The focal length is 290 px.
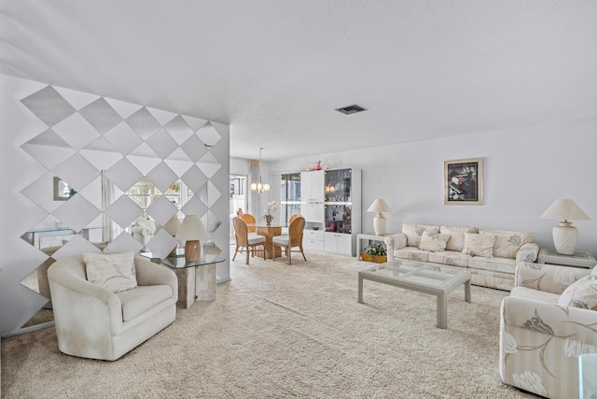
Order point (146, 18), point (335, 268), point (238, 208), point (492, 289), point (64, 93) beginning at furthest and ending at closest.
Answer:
point (238, 208), point (335, 268), point (492, 289), point (64, 93), point (146, 18)

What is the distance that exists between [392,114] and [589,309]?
2.82 metres

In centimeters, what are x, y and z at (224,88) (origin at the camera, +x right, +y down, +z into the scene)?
(-77, -115, 297)

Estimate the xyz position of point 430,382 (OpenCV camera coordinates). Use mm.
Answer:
(927, 1283, 2008)

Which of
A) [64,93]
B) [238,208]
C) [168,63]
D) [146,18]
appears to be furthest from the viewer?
[238,208]

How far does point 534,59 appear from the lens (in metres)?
2.32

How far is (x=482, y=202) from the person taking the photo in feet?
15.8

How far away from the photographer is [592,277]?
7.45 feet

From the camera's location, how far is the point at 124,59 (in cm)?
236

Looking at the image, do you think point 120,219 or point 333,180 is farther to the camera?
point 333,180

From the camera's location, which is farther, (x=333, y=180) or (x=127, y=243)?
(x=333, y=180)

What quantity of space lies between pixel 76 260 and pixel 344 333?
8.69 ft

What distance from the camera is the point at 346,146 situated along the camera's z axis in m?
6.19

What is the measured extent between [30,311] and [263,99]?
10.5 ft

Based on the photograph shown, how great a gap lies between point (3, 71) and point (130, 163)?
1.29m

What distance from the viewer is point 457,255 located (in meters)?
4.41

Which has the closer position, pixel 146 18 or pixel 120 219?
pixel 146 18

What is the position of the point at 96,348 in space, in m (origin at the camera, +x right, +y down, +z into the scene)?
(-1.60, 1.17, 2.26)

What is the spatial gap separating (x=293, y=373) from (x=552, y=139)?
15.8ft

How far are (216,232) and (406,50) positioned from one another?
3.30m

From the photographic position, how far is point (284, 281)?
4395 mm

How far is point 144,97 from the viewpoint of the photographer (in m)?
3.26

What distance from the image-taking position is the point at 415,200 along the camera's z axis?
5645 mm
